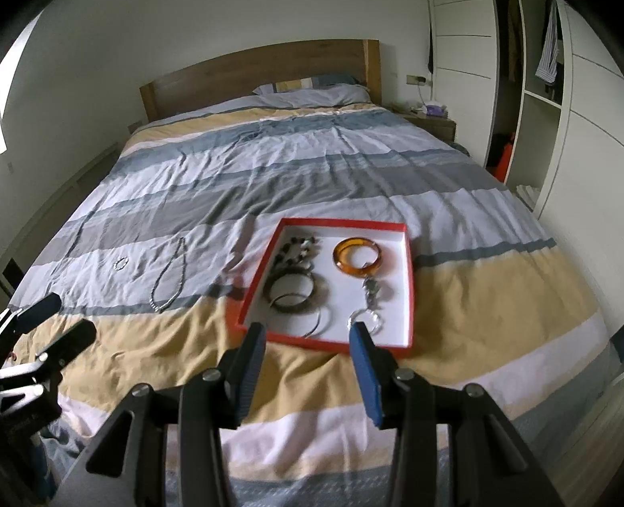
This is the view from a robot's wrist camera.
Q1. How far off is the point at (464, 286) from whoever took this picture? I need it in centimetres.
A1. 30.0 cm

Q2. What's the camera's distance to the point at (175, 157)? I need it in centimetres.
A2. 90.4 cm

Q3. Need the farther of the point at (231, 123) and the point at (136, 282) from the camera.
A3. The point at (231, 123)

Q4. Looking at this photo, what's the depth of the point at (243, 463)? I need it in centimetres.
A4. 16.8 cm

Q5. At what distance from the camera does the point at (310, 124) appear? I need it in centimetres.
A5. 99.5 cm

Q6. Checking: how far is the point at (453, 192) from my camera right now? I need it in centimetres.
A6. 47.7 cm

